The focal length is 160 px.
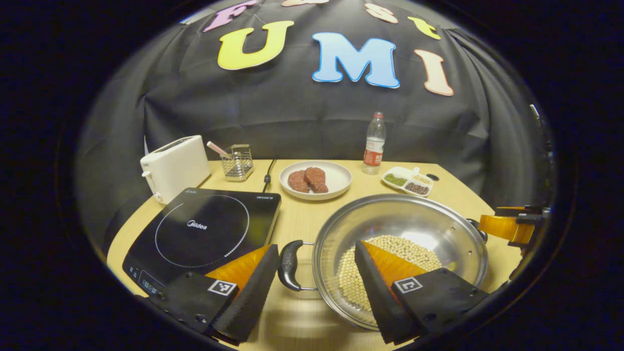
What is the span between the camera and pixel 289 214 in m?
0.347

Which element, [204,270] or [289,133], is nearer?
[204,270]

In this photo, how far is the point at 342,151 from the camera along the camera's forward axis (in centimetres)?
64.1

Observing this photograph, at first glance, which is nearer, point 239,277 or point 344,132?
point 239,277

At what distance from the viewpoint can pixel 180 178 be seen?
1.183 feet

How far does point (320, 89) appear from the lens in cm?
53.1

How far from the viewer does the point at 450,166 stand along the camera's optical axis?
516mm

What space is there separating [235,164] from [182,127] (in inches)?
17.25

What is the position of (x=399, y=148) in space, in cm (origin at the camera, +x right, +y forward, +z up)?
(34.7, 55.8, 12.3)

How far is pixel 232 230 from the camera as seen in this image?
0.228m

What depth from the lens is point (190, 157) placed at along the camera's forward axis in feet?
1.329

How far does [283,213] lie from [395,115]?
545 mm

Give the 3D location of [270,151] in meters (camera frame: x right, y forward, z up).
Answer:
(-0.174, 0.652, 0.113)

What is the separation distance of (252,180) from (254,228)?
11.55 inches

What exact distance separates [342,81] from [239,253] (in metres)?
0.659

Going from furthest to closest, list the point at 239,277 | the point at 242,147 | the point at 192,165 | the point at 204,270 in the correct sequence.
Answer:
the point at 242,147, the point at 192,165, the point at 204,270, the point at 239,277

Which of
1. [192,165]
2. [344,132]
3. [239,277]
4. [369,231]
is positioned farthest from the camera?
[344,132]

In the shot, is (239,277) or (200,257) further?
(200,257)

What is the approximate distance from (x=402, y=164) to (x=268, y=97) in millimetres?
615

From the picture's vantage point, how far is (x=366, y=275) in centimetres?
9.4

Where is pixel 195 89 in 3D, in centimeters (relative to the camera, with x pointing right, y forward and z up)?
(-51.8, 46.4, 43.8)

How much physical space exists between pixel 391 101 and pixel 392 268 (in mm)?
618

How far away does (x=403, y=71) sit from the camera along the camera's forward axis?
419mm
